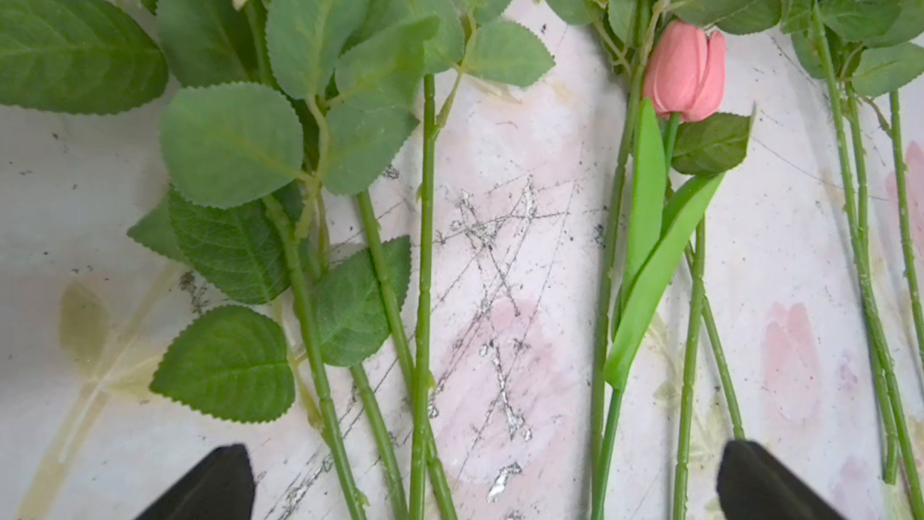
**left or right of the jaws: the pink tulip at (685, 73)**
Hmm, right.

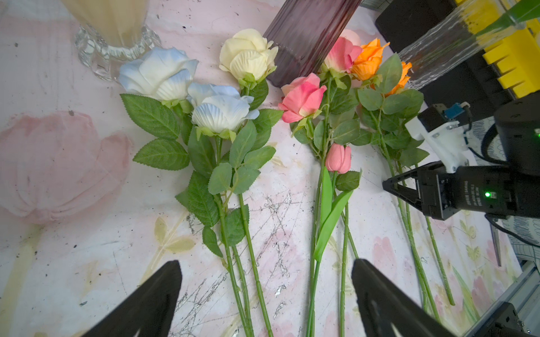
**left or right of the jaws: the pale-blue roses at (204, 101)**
Hmm, left.

